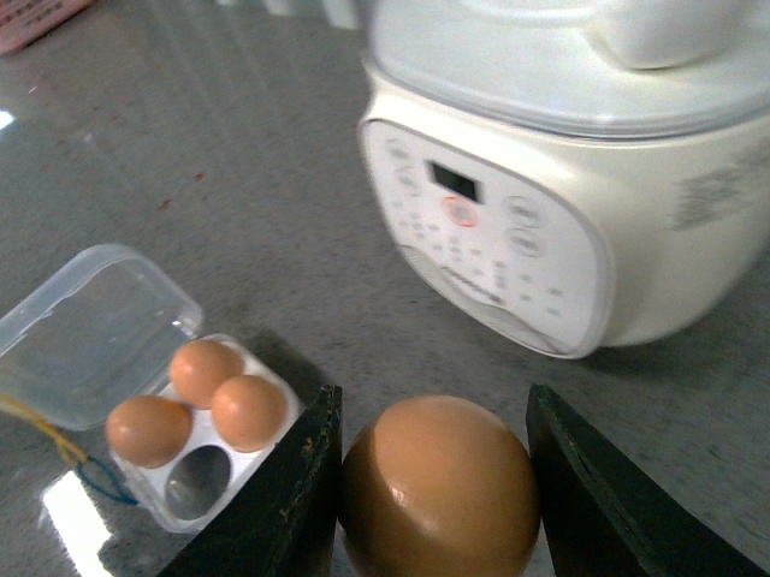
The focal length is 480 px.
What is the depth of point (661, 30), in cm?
13.9
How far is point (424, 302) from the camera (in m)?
0.34
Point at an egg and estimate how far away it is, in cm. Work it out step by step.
Location: (438, 488)
Opposite edges: (342, 486), (535, 486)
Apparent size = 535 - 342 = 193 px
Actual size ≈ 3.5 cm
Depth = focal length * actual size / apparent size = 480 * 3.5 / 193 = 8.7 cm
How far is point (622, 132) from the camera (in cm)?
15.2
